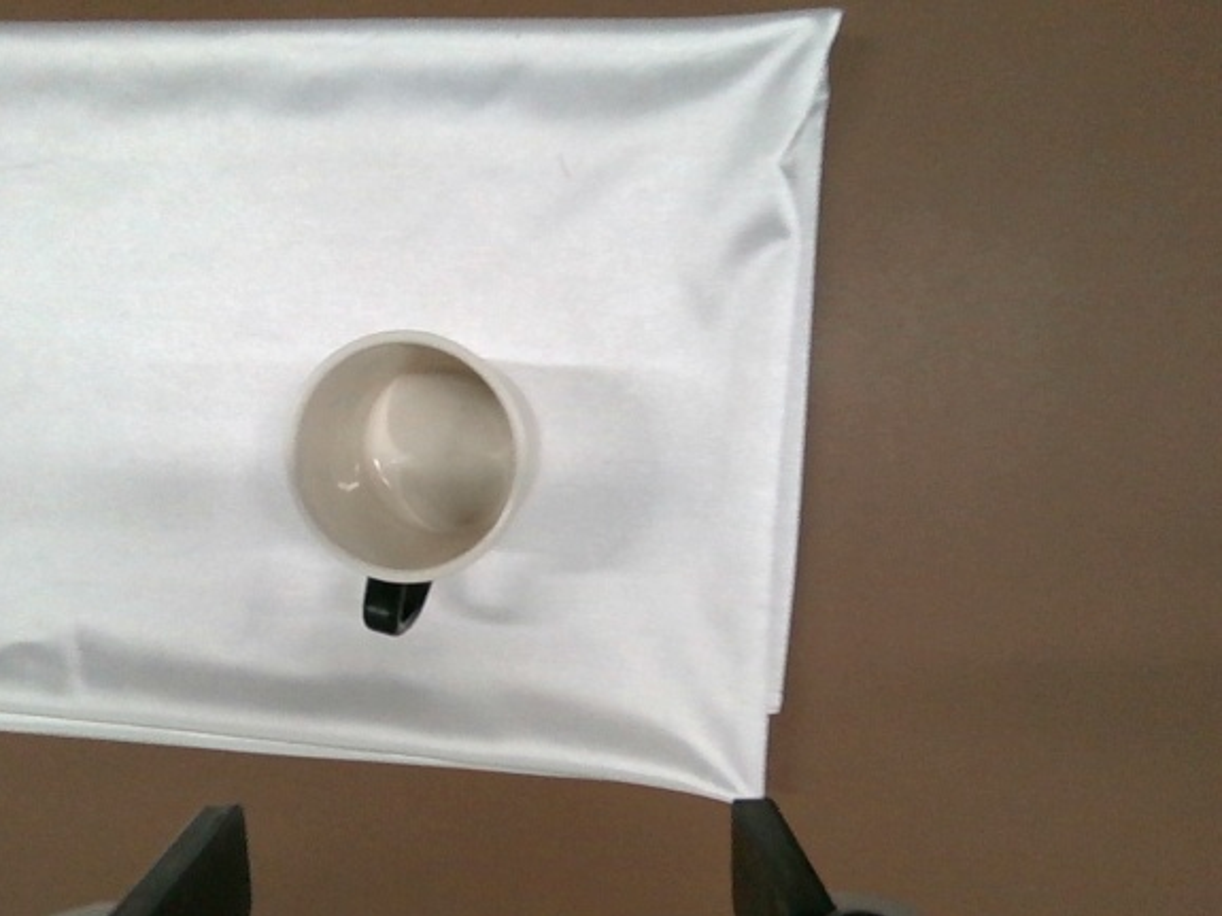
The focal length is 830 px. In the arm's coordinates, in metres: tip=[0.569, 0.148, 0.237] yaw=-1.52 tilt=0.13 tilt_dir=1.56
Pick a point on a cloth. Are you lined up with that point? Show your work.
Cloth: at (128, 224)
Going straight down, the gripper lands at: (580, 585)
Error right in the picture ≈ -0.218 m
Error up in the picture ≈ 0.178 m
Picture right, in the arm's axes = (cos(yaw), sin(yaw)) = (cos(-1.52), sin(-1.52)) = (0.051, -0.999)
Picture up, in the arm's axes = (-sin(yaw), cos(yaw)) = (0.999, 0.051)
Move = error right * picture right + error up * picture up = -0.218 * (0.051, -0.999) + 0.178 * (0.999, 0.051) = (0.167, 0.227) m
Target = tip + move = (0.569, 0.148) + (0.167, 0.227) = (0.736, 0.375) m
Distance to move = sqrt(0.167^2 + 0.227^2) = 0.282 m
Lined up (within 0.02 m)? 0.282 >= 0.02, so no
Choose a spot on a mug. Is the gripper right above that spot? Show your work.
Mug: at (411, 445)
Going straight down, the gripper lands at: (580, 585)
Error right in the picture ≈ -0.081 m
Error up in the picture ≈ 0.068 m
Picture right, in the arm's axes = (cos(yaw), sin(yaw)) = (cos(-1.52), sin(-1.52)) = (0.051, -0.999)
Picture up, in the arm's axes = (-sin(yaw), cos(yaw)) = (0.999, 0.051)
Move = error right * picture right + error up * picture up = -0.081 * (0.051, -0.999) + 0.068 * (0.999, 0.051) = (0.064, 0.084) m
Target = tip + move = (0.569, 0.148) + (0.064, 0.084) = (0.633, 0.232) m
Distance to move = sqrt(0.064^2 + 0.084^2) = 0.106 m
Lined up (within 0.02 m)? 0.106 >= 0.02, so no
